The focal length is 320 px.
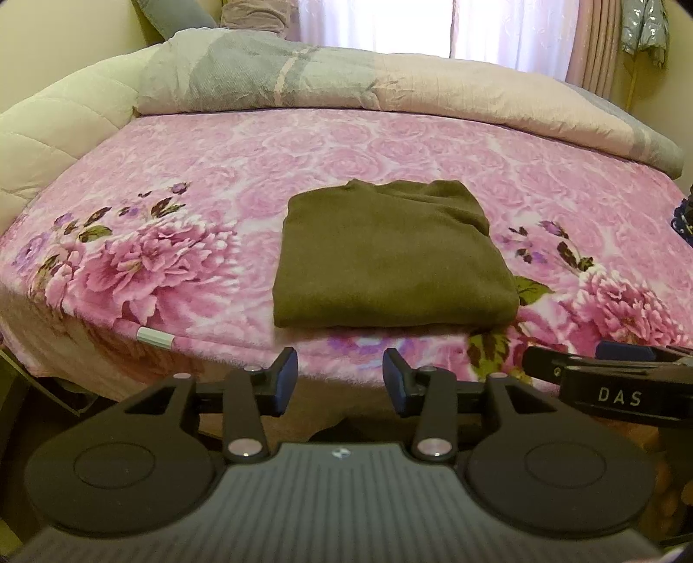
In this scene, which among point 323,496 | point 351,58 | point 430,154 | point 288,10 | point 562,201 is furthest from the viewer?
point 288,10

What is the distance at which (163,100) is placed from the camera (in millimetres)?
794

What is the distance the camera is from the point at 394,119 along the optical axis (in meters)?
0.724

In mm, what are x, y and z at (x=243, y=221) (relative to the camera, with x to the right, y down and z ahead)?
(-129, -77, 420)

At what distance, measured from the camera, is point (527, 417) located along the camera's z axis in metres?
0.064

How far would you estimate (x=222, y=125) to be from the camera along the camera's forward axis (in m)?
0.719

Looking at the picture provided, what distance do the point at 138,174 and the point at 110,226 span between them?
18.5 centimetres

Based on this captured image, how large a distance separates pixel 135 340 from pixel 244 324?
134 mm

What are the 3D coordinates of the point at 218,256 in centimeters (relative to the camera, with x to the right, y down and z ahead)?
(-14.5, -2.8, 37.3)

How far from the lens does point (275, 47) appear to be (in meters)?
0.871

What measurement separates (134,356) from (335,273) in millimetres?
264

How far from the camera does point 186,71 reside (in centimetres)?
77.1

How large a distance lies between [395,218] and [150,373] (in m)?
0.346

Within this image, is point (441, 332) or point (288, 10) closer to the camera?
point (441, 332)

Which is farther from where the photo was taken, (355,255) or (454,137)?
(454,137)

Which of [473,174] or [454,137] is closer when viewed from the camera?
[473,174]

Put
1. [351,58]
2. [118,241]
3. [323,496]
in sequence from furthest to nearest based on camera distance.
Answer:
[351,58] → [118,241] → [323,496]

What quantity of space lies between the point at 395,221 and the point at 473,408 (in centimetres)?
26.5

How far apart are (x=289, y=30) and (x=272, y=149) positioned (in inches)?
56.51

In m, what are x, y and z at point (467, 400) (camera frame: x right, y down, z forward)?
(0.038, 0.036, 0.086)

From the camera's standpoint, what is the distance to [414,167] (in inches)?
21.39

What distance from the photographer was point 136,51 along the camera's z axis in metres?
0.892

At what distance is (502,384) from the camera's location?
84 mm
